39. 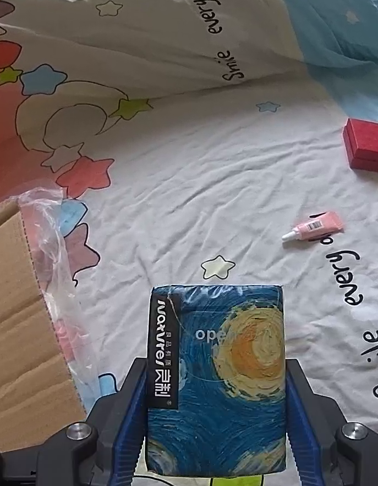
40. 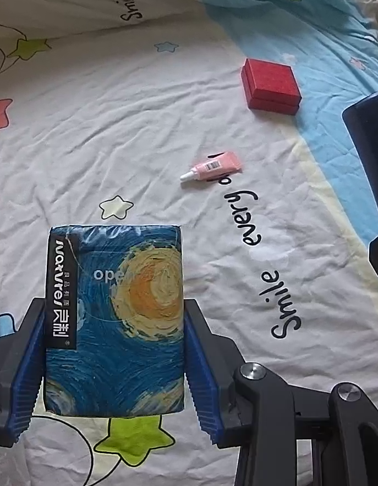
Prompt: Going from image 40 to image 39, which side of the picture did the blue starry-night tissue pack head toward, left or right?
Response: right

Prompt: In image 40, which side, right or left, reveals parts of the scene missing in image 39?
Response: right

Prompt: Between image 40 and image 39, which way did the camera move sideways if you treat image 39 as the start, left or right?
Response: right

